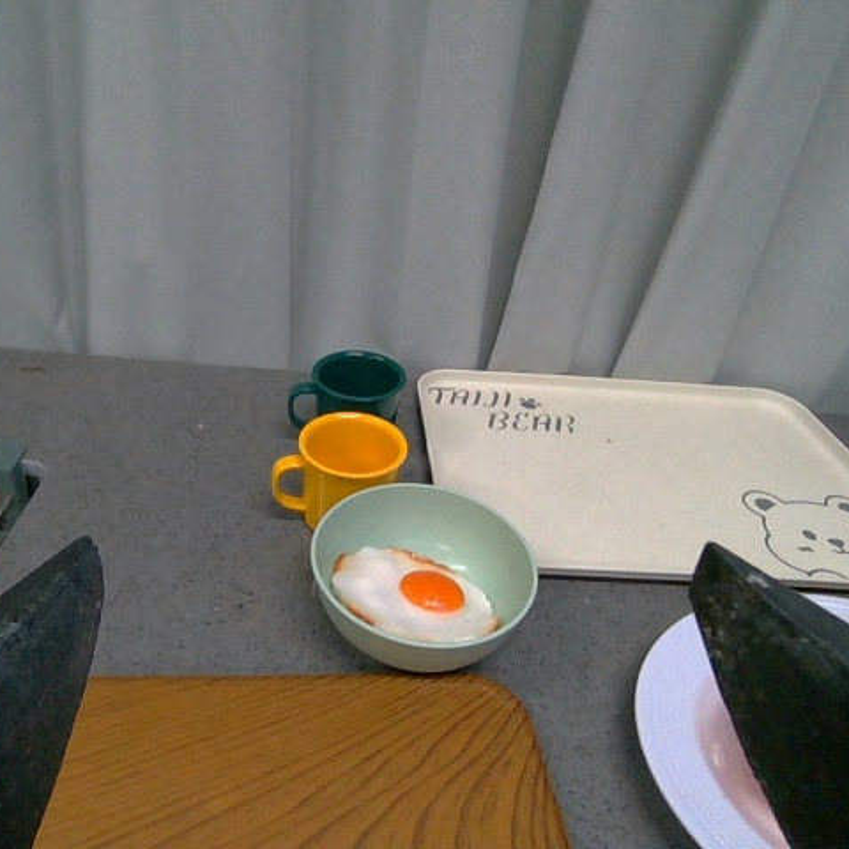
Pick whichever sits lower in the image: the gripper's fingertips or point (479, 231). The gripper's fingertips are lower in the image.
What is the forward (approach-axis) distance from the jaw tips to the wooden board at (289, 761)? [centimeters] The wooden board at (289, 761): 14.5 centimeters.
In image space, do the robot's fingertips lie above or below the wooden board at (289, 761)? In the photo, the robot's fingertips are above the wooden board at (289, 761).
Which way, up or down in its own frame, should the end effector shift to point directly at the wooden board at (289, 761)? Shift down.
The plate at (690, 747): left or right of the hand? Right for the plate at (690, 747).
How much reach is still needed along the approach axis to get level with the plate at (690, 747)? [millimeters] Around 155 millimeters forward.
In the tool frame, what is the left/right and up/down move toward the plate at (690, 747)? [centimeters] It's 18.0 centimeters right and 25.6 centimeters down in the gripper's frame.
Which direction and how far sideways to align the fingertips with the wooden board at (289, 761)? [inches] Best guess: 1.1 inches left.
